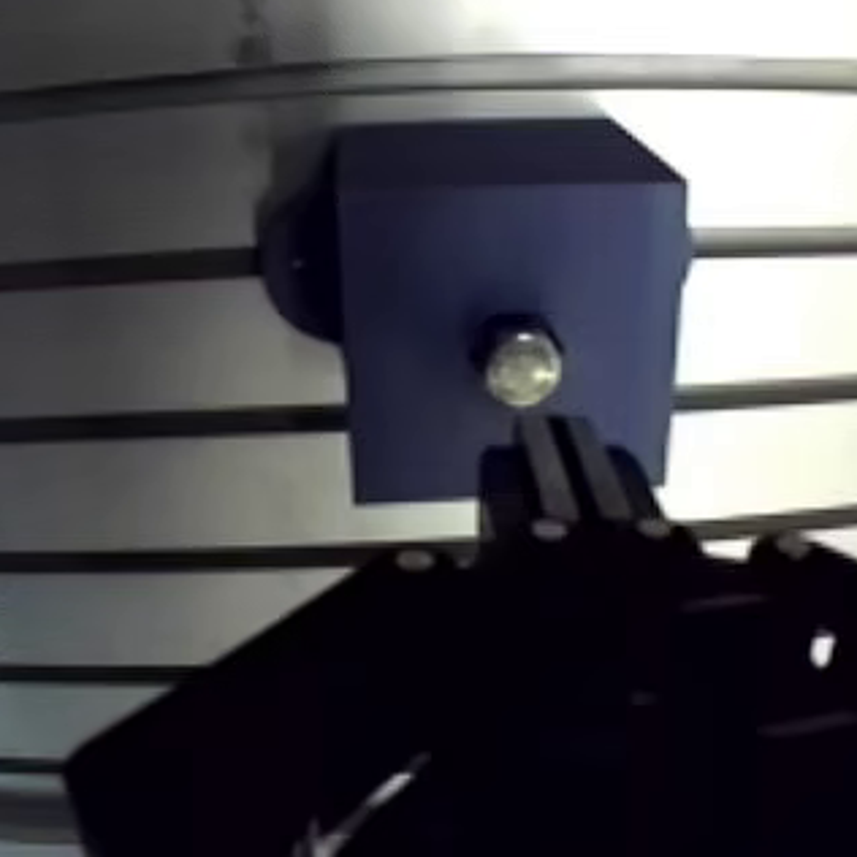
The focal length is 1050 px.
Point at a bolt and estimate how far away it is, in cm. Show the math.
Pixel: (522, 359)
Edge pixels: (484, 367), (562, 367)
Apparent size = 562 − 484 = 78 px
Physical size ≈ 1.7 cm
Distance = focal length × physical size / apparent size = 1050 × 1.7 / 78 = 22.9 cm
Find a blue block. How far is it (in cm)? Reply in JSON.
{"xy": [421, 272], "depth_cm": 21.8}
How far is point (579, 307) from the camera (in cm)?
22.2
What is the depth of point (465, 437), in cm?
23.3
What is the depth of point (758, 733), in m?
0.092
